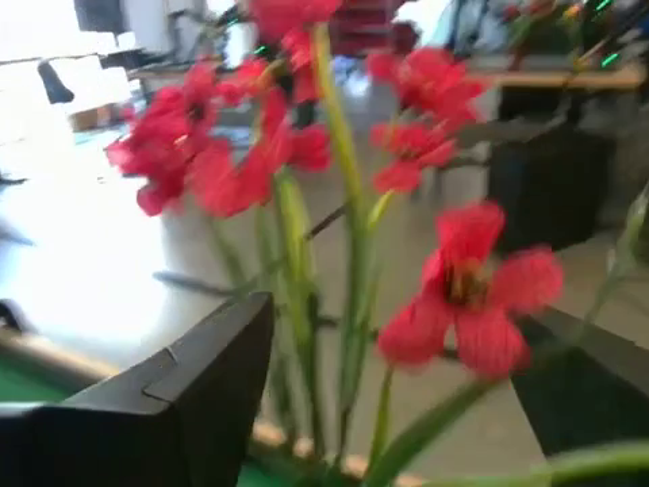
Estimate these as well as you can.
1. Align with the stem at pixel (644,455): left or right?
right
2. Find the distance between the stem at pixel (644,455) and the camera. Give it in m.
0.064 m
